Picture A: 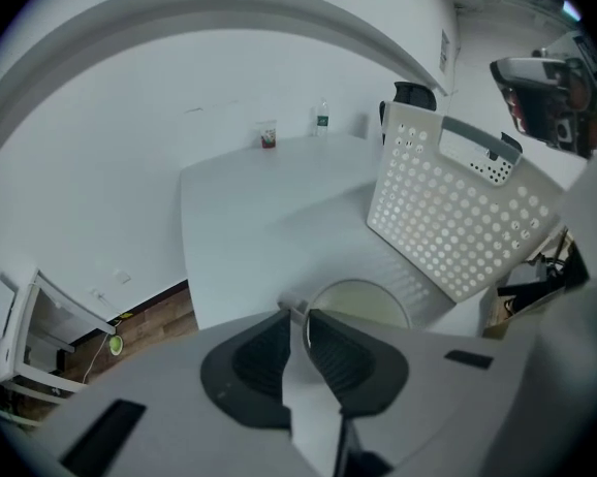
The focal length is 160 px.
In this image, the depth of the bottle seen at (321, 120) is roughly 772 millimetres.
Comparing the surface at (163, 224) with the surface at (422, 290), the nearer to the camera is the surface at (422, 290).
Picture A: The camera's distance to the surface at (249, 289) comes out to 213 millimetres.
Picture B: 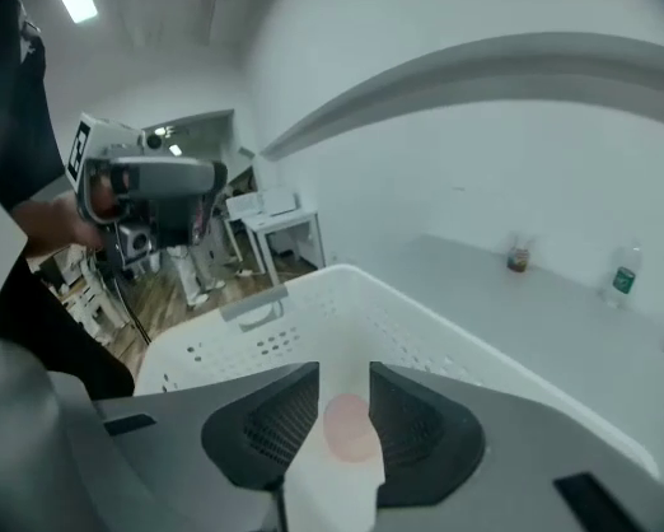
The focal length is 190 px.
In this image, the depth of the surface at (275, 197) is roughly 1875 millimetres.
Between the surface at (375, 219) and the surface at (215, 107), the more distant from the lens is the surface at (215, 107).
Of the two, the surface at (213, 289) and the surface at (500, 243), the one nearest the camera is the surface at (500, 243).
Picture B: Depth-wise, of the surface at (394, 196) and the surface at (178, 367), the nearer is the surface at (178, 367).
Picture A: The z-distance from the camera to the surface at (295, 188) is 406 millimetres.
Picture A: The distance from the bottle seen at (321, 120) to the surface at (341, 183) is 632 millimetres.
